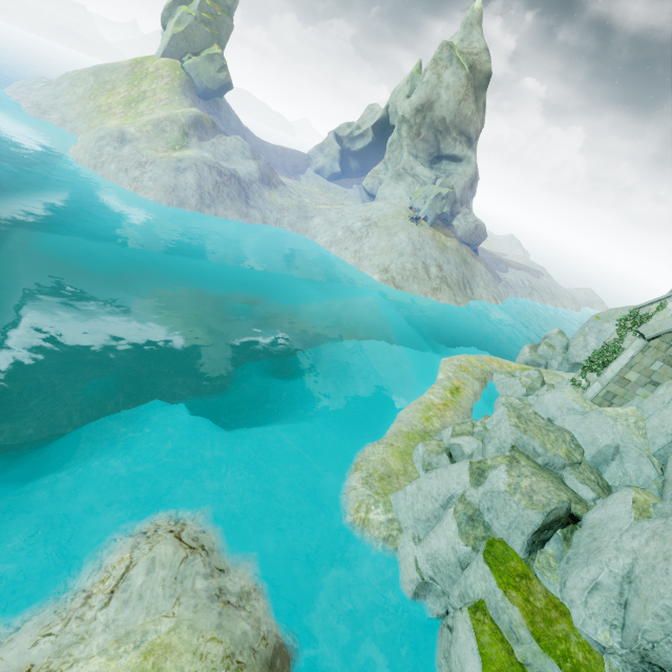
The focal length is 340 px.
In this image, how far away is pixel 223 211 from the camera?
37.1 meters

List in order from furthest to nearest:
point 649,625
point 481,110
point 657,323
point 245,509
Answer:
1. point 481,110
2. point 657,323
3. point 245,509
4. point 649,625

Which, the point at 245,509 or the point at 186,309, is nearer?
the point at 245,509

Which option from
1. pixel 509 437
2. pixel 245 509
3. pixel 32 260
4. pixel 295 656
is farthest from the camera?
pixel 32 260

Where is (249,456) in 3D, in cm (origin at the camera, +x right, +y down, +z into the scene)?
(-351, 488, 1362)

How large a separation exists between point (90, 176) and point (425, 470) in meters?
41.3

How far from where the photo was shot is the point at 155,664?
6.91 meters

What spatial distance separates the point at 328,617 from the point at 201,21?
7193cm

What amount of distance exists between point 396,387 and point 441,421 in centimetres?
424

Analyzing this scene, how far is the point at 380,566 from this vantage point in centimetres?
1187

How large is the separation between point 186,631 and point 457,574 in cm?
748

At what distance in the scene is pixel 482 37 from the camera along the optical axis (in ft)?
153

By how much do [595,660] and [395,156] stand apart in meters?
55.7

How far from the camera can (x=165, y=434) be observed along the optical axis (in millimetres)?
13141

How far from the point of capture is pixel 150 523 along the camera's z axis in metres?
10.1

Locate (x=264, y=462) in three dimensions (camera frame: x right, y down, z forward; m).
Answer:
(-2.91, 5.12, 13.61)

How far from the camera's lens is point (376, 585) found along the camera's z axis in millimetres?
11477

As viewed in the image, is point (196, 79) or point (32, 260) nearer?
point (32, 260)

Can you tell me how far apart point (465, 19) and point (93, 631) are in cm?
6754

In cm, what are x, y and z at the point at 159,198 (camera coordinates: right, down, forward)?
(-1774, -1374, 3369)

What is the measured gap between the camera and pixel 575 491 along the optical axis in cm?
1190

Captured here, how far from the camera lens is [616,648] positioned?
797 cm
